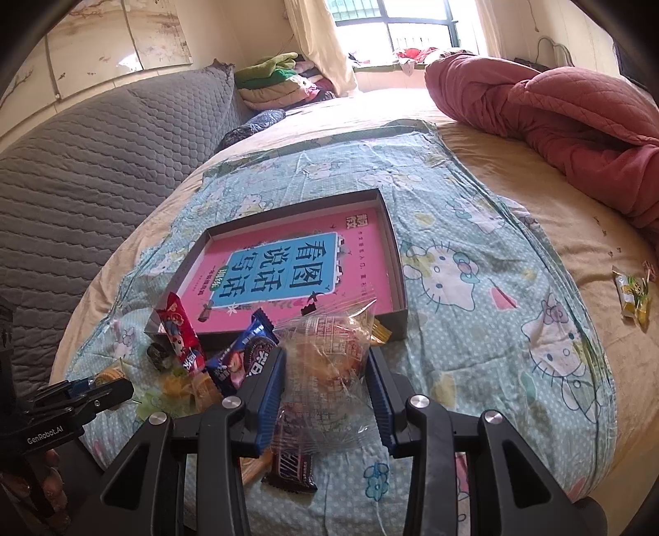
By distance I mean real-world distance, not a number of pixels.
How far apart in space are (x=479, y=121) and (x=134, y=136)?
1174 millimetres

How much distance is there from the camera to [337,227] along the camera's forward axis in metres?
0.350

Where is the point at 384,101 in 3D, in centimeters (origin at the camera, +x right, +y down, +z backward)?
(28.7, -93.6, -98.8)

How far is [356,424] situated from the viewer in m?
0.105

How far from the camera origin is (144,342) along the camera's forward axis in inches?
11.00

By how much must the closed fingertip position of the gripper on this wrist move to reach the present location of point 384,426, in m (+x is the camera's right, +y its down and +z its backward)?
(0.018, 0.008, 0.057)

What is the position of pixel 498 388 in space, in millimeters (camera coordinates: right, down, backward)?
(134, 77, -153)

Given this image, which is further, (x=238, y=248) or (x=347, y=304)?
(x=238, y=248)

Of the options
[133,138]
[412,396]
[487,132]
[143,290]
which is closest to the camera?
[412,396]

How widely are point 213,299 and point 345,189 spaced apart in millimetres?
292

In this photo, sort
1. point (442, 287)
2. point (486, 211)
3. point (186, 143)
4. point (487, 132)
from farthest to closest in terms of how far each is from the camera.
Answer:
1. point (186, 143)
2. point (487, 132)
3. point (486, 211)
4. point (442, 287)

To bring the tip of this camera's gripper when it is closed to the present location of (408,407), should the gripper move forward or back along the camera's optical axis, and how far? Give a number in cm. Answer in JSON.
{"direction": "back", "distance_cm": 5.7}

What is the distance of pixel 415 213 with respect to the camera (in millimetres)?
336

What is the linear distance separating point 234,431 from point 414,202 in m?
0.377

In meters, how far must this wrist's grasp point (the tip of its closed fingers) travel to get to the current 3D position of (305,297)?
0.146

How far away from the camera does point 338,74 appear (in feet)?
5.696

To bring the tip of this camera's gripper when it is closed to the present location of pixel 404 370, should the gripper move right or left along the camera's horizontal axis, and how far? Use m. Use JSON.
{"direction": "right", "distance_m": 0.061}

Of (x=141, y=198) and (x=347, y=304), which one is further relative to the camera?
(x=141, y=198)

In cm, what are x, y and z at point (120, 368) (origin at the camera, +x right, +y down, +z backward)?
(-28.5, 10.9, -25.1)

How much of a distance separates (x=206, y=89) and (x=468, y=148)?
4.739 feet

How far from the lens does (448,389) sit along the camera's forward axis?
0.544ft

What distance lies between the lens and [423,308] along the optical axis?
224 millimetres

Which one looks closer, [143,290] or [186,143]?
[143,290]

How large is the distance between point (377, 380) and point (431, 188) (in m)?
0.387

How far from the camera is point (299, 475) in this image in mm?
139

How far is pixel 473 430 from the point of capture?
0.062 meters
